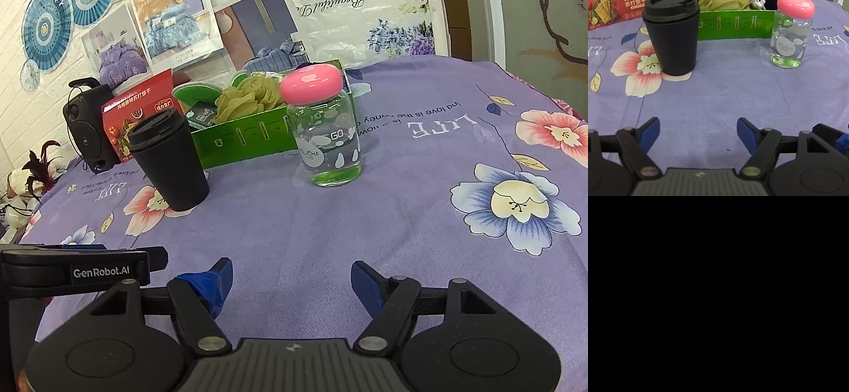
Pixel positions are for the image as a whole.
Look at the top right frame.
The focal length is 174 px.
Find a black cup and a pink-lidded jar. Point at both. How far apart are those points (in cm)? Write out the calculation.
Black cup: at (672, 35), depth ≈ 23.3 cm
Pink-lidded jar: at (790, 30), depth ≈ 24.9 cm
Difference across the image ≈ 18.5 cm
Depth difference = 24.9 − 23.3 = 1.6 cm
Straight-line distance = √(difference across the image² + depth difference²) = √(18.5² + 1.6²) = 18.6 cm
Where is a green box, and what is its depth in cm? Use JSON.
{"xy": [733, 27], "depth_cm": 34.7}
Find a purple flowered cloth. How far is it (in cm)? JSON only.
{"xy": [707, 100], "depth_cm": 24.9}
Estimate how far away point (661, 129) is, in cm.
21.6
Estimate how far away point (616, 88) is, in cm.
27.4
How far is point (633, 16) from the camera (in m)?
0.475
